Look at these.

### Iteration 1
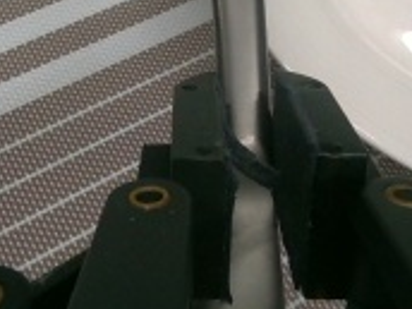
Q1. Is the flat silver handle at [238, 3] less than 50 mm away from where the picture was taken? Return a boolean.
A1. False


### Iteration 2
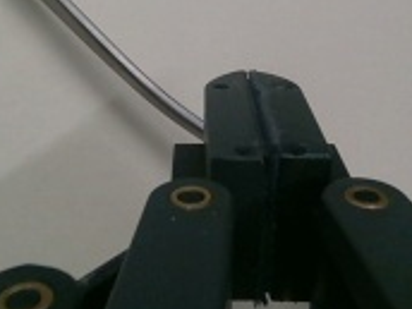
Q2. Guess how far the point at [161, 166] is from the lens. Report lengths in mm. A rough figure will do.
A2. 134

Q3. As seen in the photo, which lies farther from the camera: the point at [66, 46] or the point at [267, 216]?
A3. point at [66, 46]

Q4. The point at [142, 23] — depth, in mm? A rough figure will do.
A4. 151

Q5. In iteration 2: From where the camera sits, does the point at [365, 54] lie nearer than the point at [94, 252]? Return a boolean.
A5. False


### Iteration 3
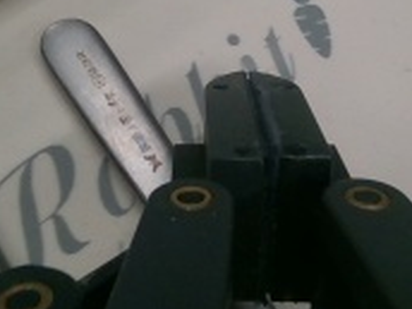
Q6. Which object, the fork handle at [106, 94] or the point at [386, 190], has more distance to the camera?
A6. fork handle at [106, 94]

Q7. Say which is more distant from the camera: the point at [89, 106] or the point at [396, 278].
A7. point at [89, 106]

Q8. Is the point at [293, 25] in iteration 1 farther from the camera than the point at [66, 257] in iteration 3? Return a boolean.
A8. True

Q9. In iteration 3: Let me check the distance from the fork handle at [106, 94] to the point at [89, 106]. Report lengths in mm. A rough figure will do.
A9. 4

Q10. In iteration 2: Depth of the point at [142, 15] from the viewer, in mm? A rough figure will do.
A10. 152

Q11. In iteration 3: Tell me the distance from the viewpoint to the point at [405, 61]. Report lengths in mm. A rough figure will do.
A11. 130

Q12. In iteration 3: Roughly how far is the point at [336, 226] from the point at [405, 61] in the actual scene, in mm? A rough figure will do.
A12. 75

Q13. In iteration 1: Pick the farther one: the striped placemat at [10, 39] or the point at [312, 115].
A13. striped placemat at [10, 39]

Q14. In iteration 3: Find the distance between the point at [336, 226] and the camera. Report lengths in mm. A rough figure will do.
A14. 71

